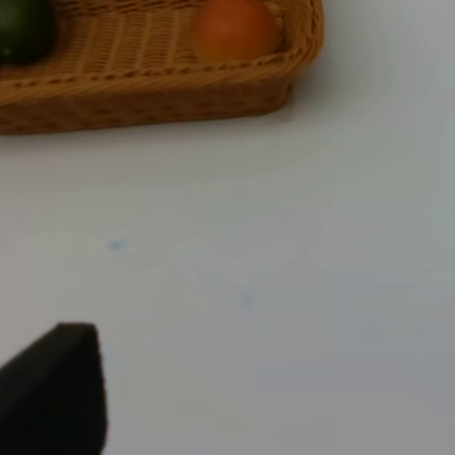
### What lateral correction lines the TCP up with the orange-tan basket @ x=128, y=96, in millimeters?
Left 144 mm.

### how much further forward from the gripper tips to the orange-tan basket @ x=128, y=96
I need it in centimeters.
About 38.7 cm.

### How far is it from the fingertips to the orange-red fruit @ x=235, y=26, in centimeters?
About 44.9 cm.

